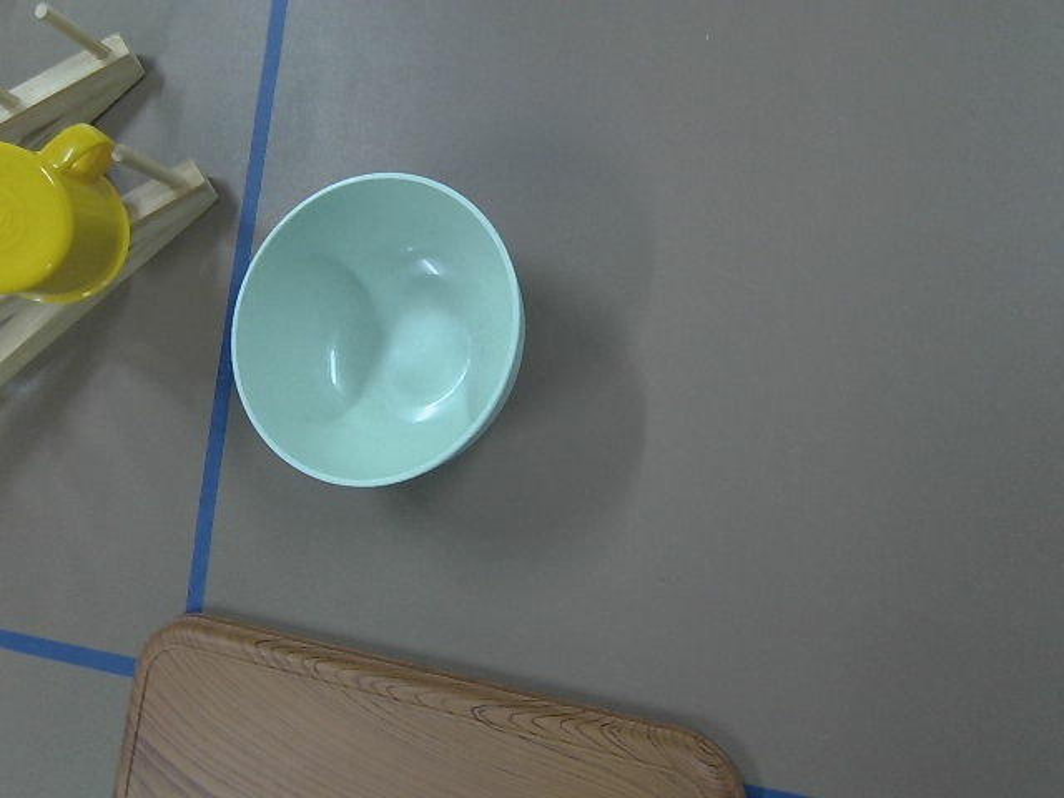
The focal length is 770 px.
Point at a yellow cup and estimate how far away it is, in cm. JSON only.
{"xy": [64, 220], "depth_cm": 33.9}
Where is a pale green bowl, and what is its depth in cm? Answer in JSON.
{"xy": [378, 320], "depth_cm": 38.2}
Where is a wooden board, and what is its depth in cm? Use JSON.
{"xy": [241, 710], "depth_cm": 36.7}
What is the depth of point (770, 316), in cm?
33.5
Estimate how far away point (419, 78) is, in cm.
40.2
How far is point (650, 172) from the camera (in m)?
0.36
